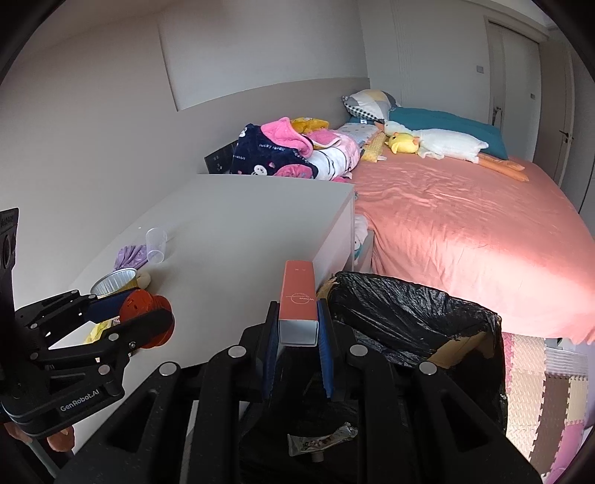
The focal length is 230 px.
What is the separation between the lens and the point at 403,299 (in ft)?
1.150

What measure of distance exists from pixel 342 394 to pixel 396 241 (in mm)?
810

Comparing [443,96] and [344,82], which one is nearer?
[344,82]

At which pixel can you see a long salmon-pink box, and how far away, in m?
[298, 293], 0.123 m

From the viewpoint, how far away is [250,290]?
278mm

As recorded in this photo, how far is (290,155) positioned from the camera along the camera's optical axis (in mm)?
628

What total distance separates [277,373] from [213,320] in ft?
0.378

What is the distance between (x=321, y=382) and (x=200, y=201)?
48.4 cm

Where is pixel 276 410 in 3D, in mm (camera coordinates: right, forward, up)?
(-34, 287, -245)

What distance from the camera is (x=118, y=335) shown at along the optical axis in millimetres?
93

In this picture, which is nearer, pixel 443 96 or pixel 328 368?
pixel 328 368

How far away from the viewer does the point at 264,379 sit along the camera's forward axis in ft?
0.229

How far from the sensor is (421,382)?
2.23 inches

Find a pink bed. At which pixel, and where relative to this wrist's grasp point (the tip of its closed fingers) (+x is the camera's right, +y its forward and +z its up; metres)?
(464, 231), offset (0.623, 0.564, 0.111)

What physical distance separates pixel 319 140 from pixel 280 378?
83.6 cm

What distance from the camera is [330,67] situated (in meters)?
1.244

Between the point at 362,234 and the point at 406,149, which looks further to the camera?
the point at 406,149

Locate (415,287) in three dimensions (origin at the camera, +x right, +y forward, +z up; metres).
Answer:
(0.193, 0.339, -0.060)

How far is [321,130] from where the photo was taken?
88.0 centimetres
